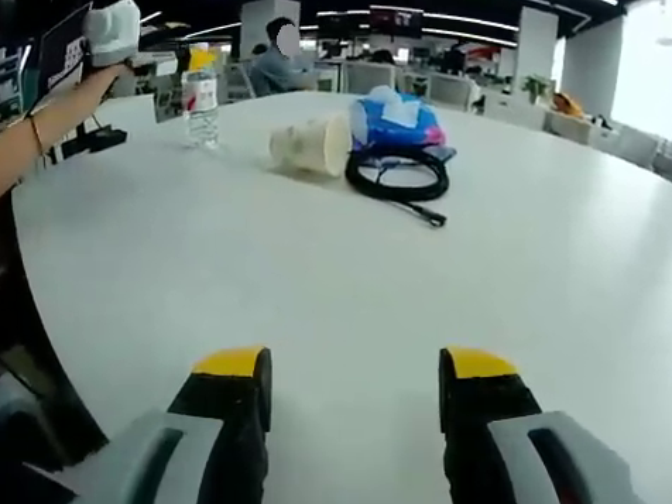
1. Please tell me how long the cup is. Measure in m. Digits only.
0.099
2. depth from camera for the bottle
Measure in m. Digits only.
0.395
